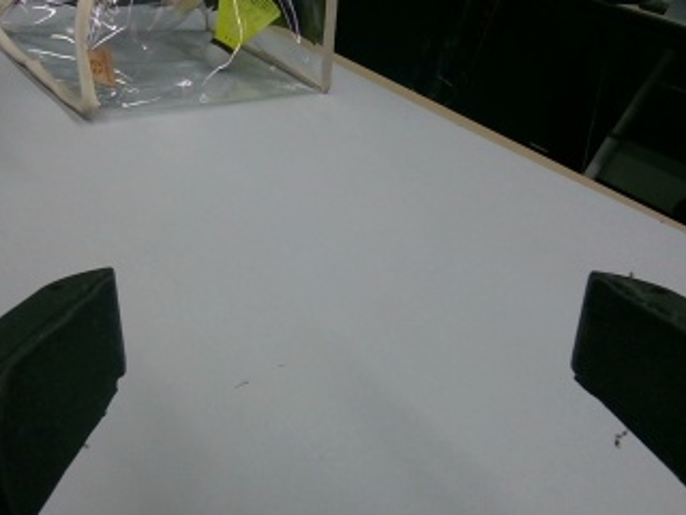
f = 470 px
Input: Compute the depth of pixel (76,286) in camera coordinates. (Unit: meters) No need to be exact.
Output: Roughly 0.07 m
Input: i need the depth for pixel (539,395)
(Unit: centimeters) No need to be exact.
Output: Roughly 22 cm
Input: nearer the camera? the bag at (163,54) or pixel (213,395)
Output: Pixel (213,395)
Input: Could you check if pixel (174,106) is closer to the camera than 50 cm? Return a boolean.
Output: True
